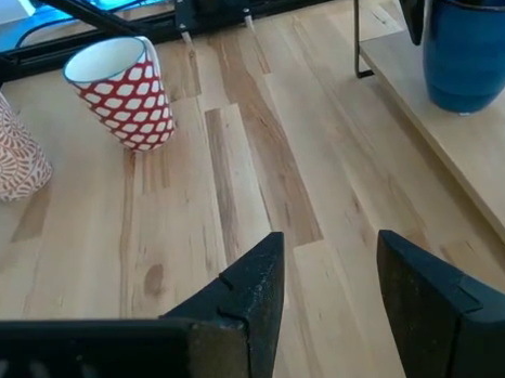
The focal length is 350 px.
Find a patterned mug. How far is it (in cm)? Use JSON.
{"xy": [122, 98], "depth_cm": 35.0}
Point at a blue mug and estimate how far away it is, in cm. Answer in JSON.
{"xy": [483, 22], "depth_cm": 25.0}
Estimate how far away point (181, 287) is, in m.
0.300
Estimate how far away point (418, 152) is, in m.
0.364
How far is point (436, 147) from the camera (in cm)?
31.2
